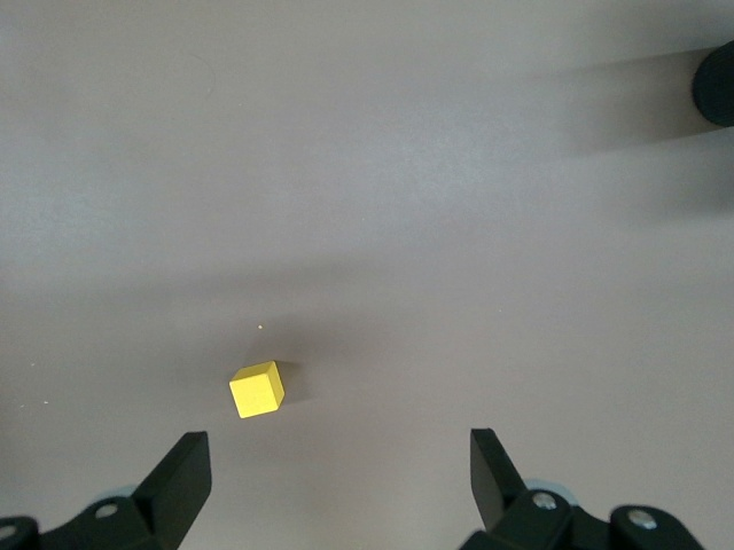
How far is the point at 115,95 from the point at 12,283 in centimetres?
27.8

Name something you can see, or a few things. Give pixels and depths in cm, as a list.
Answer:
- yellow block (254,390): 53.0 cm

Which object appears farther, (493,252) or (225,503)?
(225,503)

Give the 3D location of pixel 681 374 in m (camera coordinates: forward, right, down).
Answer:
(0.577, 0.410, 0.128)

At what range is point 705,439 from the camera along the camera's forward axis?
23.24 inches

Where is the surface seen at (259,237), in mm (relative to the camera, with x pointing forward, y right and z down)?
(557, -138, -49)

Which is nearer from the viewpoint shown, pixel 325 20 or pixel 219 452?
pixel 325 20

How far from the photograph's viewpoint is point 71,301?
1.874ft

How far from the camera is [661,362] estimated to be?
0.575 metres

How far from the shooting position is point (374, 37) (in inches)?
20.49

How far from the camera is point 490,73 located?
1.723 ft

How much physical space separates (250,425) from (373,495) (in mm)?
194

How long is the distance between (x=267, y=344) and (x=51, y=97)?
0.400 m

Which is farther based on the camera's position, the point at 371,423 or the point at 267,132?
the point at 371,423

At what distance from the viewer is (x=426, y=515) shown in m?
0.612

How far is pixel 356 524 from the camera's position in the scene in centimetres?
61.5

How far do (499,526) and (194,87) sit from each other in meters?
0.571

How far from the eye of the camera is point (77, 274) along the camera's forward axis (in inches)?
22.28
